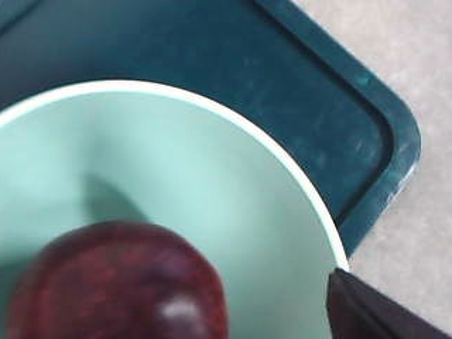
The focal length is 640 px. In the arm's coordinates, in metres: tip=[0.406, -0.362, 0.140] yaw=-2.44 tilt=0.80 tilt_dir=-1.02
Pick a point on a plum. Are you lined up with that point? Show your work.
Plum: pixel (119, 334)
Going straight down, the gripper lands at: (130, 324)
Offset right in the picture ≈ -0.003 m
Offset up in the picture ≈ -0.002 m
Picture right, in the arm's axes = (cos(yaw), sin(yaw)) = (cos(-2.44), sin(-2.44)) = (-0.764, -0.645)
Picture up, in the arm's axes = (-sin(yaw), cos(yaw)) = (0.645, -0.764)
Move = offset right * picture right + offset up * picture up = -0.003 * (-0.764, -0.645) + (-0.002) * (0.645, -0.764) = (0.001, 0.003) m
New position = tip + move = (0.406, -0.362) + (0.001, 0.003) = (0.407, -0.359) m
Length of the move = sqrt(0.001^2 + 0.003^2) = 0.003 m
Lined up (within 0.02 m)? 0.003 < 0.02, so yes
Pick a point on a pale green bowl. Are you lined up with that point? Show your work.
Pale green bowl: pixel (253, 164)
Going straight down, the gripper lands at: (130, 324)
Offset right in the picture ≈ 0.039 m
Offset up in the picture ≈ 0.049 m
Picture right, in the arm's axes = (cos(yaw), sin(yaw)) = (cos(-2.44), sin(-2.44)) = (-0.764, -0.645)
Picture up, in the arm's axes = (-sin(yaw), cos(yaw)) = (0.645, -0.764)
Move = offset right * picture right + offset up * picture up = 0.039 * (-0.764, -0.645) + 0.049 * (0.645, -0.764) = (0.002, -0.063) m
New position = tip + move = (0.406, -0.362) + (0.002, -0.063) = (0.408, -0.425) m
Length of the move = sqrt(0.002^2 + (-0.063)^2) = 0.063 m
Lined up (within 0.02 m)? 0.063 >= 0.02, so no
